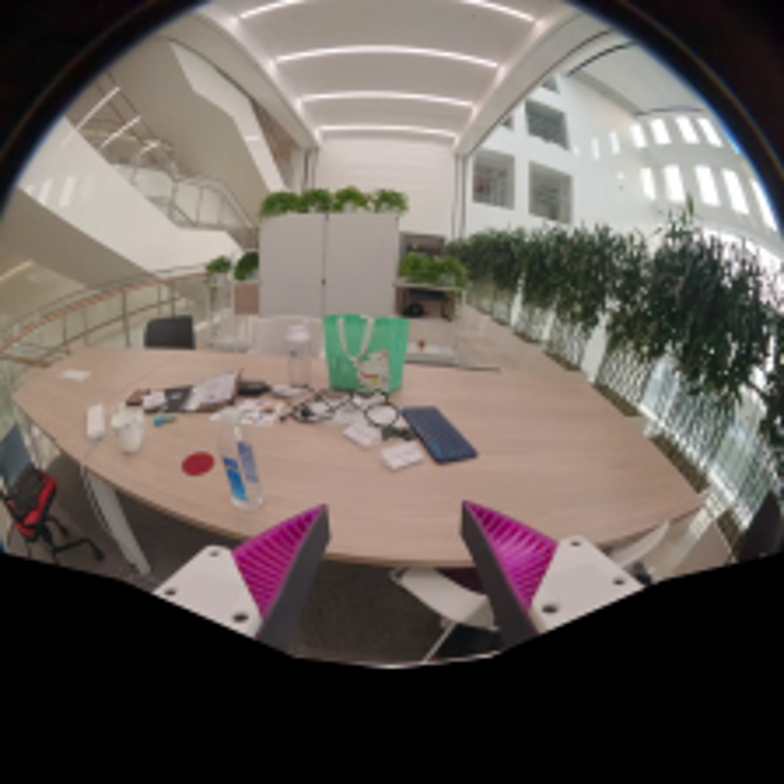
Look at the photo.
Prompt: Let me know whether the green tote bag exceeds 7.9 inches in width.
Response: Yes.

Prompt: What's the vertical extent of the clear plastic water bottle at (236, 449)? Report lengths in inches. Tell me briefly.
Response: The clear plastic water bottle at (236, 449) stands 7.8 inches high.

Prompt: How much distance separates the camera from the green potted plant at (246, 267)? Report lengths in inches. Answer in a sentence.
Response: The scene depth at the green potted plant at (246, 267) is 126.3 inches.

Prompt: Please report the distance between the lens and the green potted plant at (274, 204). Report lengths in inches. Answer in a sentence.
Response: The distance between the camera and the green potted plant at (274, 204) comes out to 109.0 inches.

